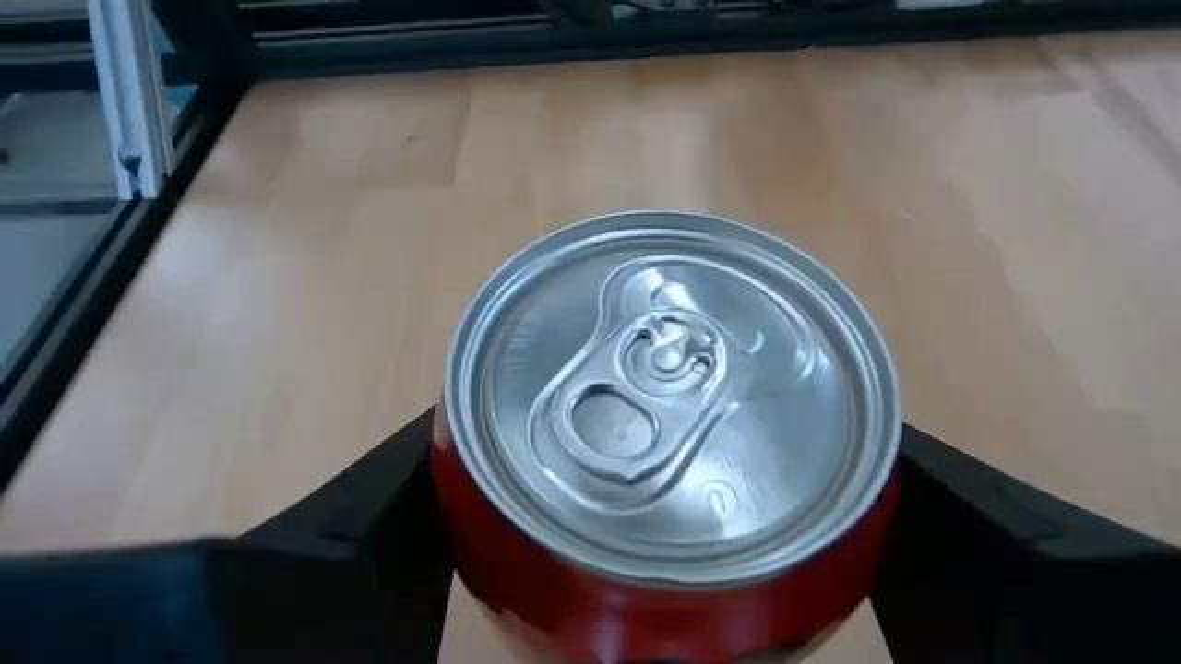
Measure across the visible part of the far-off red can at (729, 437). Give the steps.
Actual size ≈ 5.6 cm
Endpoints: (436, 437), (897, 437)
Apparent size = 897 − 436 = 461 px
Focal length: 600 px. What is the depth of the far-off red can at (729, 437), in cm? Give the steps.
Distance = focal length × actual size / apparent size = 600 × 5.6 / 461 = 7.3 cm
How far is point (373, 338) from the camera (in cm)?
23.7
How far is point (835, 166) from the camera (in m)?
0.286
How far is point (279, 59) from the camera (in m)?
0.362
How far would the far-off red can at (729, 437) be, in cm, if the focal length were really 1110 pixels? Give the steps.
Distance = focal length × actual size / apparent size = 1110 × 5.6 / 461 = 13.5 cm
